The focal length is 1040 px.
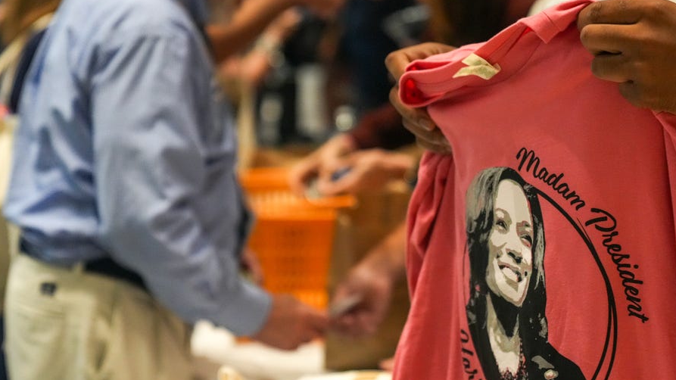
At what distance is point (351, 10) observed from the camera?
156 inches

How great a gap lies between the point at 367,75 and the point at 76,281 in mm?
1958

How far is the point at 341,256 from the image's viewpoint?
2.50 metres

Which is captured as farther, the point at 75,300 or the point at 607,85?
the point at 75,300

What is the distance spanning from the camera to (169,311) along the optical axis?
2185mm

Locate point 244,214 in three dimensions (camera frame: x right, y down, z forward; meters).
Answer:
(-0.21, 0.05, 2.31)

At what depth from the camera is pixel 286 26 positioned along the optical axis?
4788mm

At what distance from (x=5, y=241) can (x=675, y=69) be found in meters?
1.80

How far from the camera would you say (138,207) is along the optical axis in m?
1.94

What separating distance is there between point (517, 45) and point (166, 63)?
91 centimetres

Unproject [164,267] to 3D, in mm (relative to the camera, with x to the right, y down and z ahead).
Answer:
(-327, 147, 1975)

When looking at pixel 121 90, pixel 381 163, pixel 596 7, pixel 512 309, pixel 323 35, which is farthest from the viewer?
pixel 323 35

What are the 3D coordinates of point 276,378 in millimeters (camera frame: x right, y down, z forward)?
(-145, 447, 2469)

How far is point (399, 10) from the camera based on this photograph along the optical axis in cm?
378

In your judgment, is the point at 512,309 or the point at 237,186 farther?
the point at 237,186

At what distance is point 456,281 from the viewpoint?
4.79ft

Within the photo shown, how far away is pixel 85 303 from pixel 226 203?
346mm

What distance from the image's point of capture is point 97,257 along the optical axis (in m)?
2.09

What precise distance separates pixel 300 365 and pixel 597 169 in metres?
1.51

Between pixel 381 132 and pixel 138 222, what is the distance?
1.26 m

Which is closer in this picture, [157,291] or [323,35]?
[157,291]

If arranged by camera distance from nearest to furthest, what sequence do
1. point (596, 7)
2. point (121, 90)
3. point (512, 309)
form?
point (596, 7), point (512, 309), point (121, 90)

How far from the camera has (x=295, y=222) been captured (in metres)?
2.90
